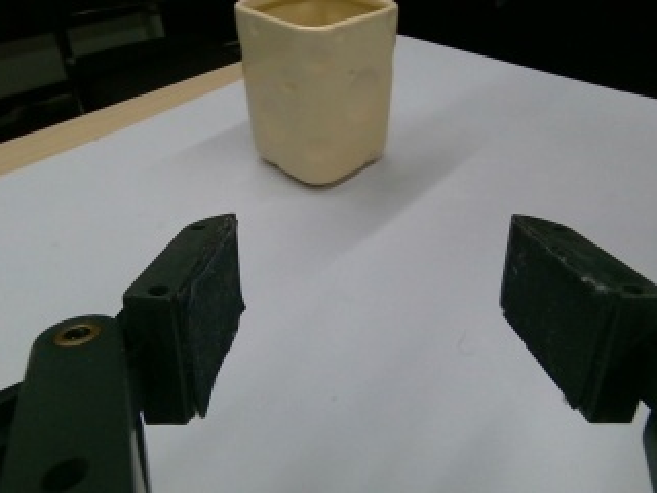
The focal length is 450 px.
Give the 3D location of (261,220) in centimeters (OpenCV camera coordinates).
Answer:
(-4.3, -1.7, 29.3)

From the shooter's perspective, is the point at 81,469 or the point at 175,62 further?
the point at 175,62

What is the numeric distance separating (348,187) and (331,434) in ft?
0.589

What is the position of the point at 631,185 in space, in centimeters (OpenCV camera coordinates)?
(22.1, -4.4, 31.6)

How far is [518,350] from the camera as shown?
0.703ft

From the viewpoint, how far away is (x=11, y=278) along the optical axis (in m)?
0.258

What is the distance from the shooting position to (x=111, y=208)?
0.306 metres

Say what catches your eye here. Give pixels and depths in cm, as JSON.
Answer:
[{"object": "cup", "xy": [319, 83], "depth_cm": 25.9}]

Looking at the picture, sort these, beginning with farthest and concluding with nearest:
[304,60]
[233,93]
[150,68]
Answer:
1. [150,68]
2. [233,93]
3. [304,60]

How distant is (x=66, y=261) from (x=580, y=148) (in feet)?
1.251

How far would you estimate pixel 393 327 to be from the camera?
227mm

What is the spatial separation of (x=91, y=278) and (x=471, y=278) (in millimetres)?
216

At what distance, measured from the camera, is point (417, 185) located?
1.045ft

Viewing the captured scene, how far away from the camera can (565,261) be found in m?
0.083

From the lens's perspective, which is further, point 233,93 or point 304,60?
point 233,93

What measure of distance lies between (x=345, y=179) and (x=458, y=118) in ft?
0.468

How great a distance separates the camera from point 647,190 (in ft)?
1.020

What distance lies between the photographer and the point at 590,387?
0.255 feet
